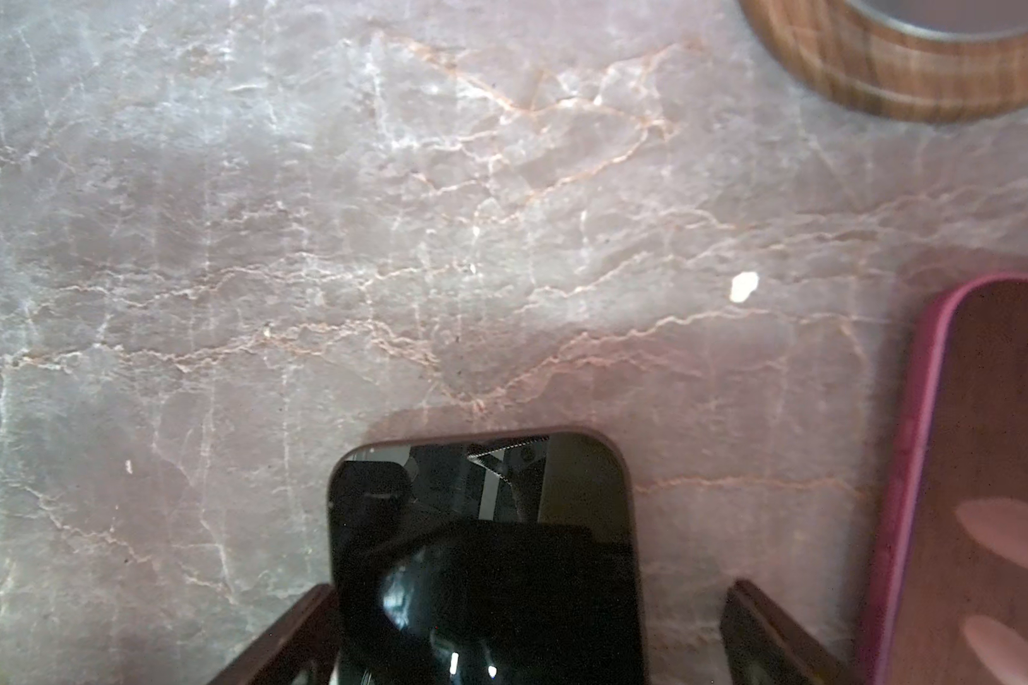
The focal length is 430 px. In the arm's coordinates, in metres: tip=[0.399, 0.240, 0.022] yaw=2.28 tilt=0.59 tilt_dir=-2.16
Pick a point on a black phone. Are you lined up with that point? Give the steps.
Black phone: at (489, 591)
Where the gripper would land: (519, 611)
Gap right in the image ≈ -0.007 m
Gap up in the image ≈ 0.004 m
Image right, in the arm's axes = (cos(yaw), sin(yaw)) = (cos(2.28), sin(2.28)) = (-0.651, 0.759)
Image up, in the arm's axes = (-sin(yaw), cos(yaw)) = (-0.759, -0.651)
Move = gap right × image right + gap up × image up = -0.007 × (-0.651, 0.759) + 0.004 × (-0.759, -0.651) = (0.002, -0.008) m
Goal = tip + move = (0.399, 0.240) + (0.002, -0.008) = (0.401, 0.232) m
Distance to move = √(0.002² + (-0.008)²) = 0.008 m
Lined up (within 0.02 m)? 0.008 < 0.02, so yes
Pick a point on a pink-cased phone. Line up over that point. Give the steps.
Pink-cased phone: at (1007, 524)
Where the gripper would land: (519, 611)
Gap right in the image ≈ 0.096 m
Gap up in the image ≈ 0.021 m
Image right, in the arm's axes = (cos(yaw), sin(yaw)) = (cos(2.28), sin(2.28)) = (-0.651, 0.759)
Image up, in the arm's axes = (-sin(yaw), cos(yaw)) = (-0.759, -0.651)
Move = gap right × image right + gap up × image up = 0.096 × (-0.651, 0.759) + 0.021 × (-0.759, -0.651) = (-0.078, 0.059) m
Goal = tip + move = (0.399, 0.240) + (-0.078, 0.059) = (0.321, 0.299) m
Distance to move = √((-0.078)² + 0.059²) = 0.098 m
Lined up already (within 0.02 m)? 0.098 ≥ 0.02, so no
